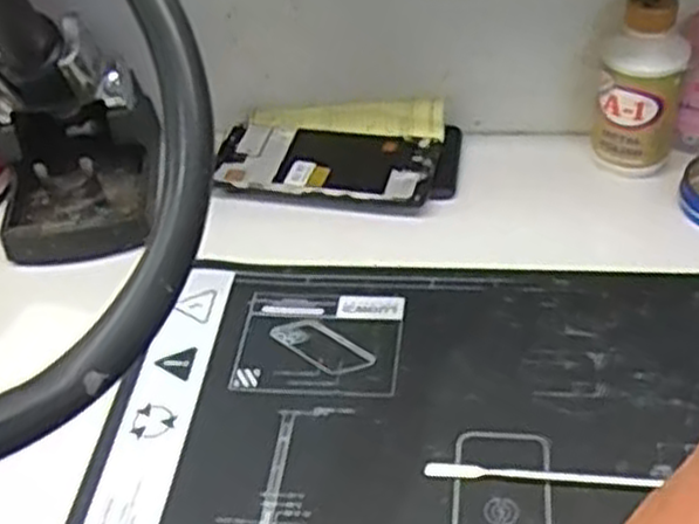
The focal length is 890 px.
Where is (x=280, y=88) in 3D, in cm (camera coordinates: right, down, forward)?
(-4.9, -12.4, 63.9)

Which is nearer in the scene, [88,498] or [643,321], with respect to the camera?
[88,498]

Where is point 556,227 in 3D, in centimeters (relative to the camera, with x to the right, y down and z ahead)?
(15.8, -2.6, 67.6)

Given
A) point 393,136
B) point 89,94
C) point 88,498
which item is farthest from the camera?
point 393,136

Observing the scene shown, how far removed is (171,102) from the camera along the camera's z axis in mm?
280

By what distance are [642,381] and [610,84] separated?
19.3 centimetres

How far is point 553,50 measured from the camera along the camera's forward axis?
0.644 meters

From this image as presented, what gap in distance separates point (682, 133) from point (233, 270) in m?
0.308

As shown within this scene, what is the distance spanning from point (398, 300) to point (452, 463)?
0.384 feet

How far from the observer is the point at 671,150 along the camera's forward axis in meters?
0.593

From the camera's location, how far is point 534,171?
0.665m

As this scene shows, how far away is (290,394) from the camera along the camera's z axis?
49.3 cm

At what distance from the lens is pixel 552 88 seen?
2.126ft

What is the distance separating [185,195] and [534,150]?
430 millimetres

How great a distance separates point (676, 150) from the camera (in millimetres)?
596

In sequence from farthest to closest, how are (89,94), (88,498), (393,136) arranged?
1. (393,136)
2. (89,94)
3. (88,498)

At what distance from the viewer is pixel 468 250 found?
670 mm

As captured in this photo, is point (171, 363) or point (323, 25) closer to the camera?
point (171, 363)

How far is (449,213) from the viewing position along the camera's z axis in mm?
658

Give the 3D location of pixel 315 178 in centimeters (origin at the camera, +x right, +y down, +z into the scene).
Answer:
(-2.3, -5.7, 60.3)

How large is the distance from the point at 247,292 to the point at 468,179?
0.202 m

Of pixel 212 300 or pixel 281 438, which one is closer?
pixel 281 438

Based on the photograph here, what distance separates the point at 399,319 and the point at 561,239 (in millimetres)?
213
